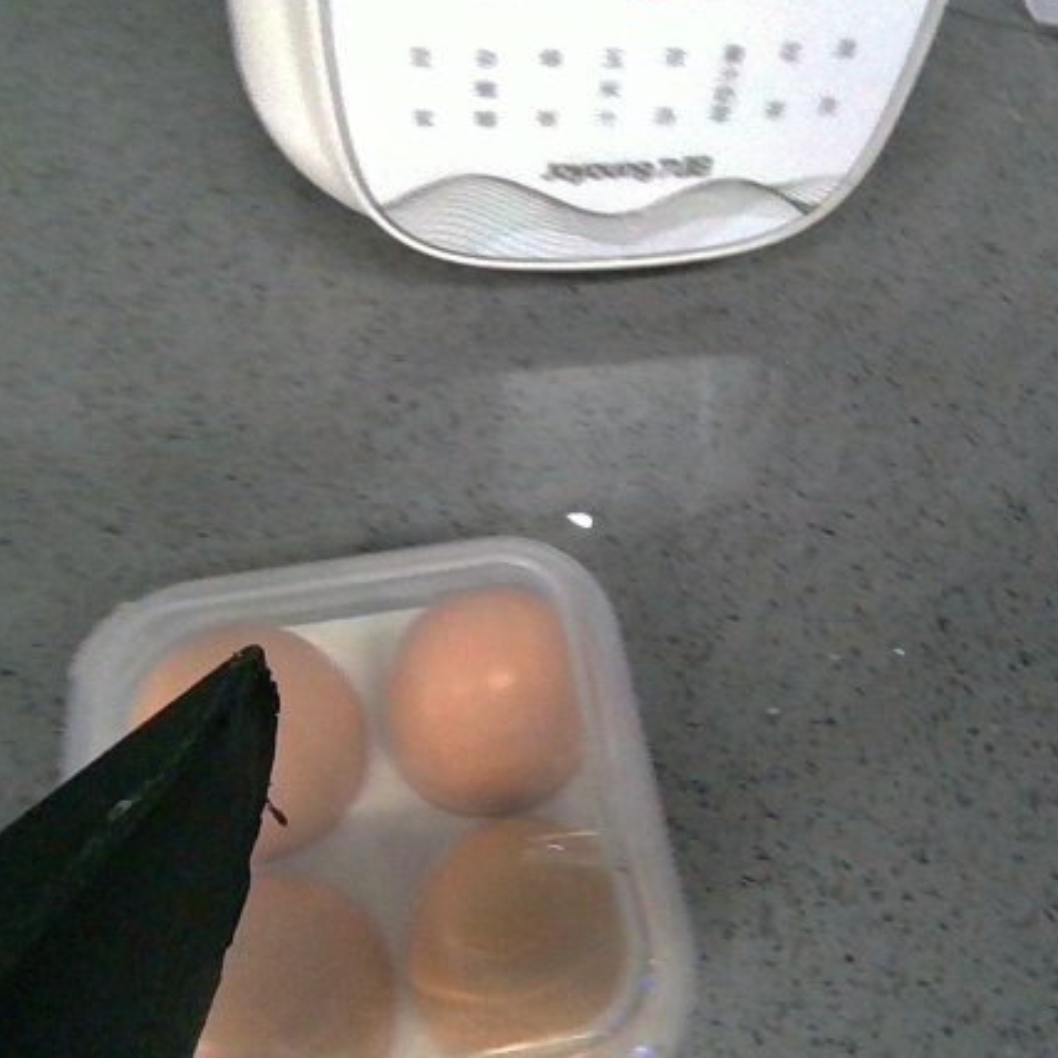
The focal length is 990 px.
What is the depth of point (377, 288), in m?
0.308
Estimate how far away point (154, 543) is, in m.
0.251
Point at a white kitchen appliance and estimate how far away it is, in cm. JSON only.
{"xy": [546, 68], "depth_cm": 23.6}
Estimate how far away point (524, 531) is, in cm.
26.3
